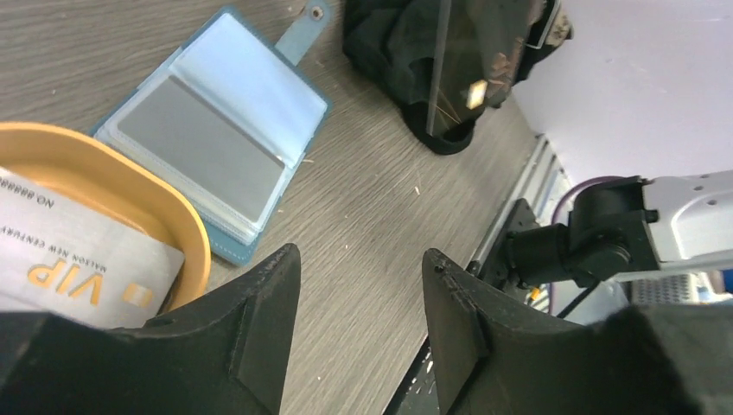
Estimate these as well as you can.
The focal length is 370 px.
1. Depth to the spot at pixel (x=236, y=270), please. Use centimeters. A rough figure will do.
roughly 22 centimeters
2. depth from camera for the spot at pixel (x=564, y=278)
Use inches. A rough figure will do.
roughly 15 inches
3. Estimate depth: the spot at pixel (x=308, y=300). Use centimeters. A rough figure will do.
roughly 25 centimeters
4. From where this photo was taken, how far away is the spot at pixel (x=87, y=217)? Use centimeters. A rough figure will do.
roughly 16 centimeters
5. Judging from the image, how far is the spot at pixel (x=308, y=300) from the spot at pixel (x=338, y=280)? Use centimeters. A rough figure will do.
roughly 3 centimeters
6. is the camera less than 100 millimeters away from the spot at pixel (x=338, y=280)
nope
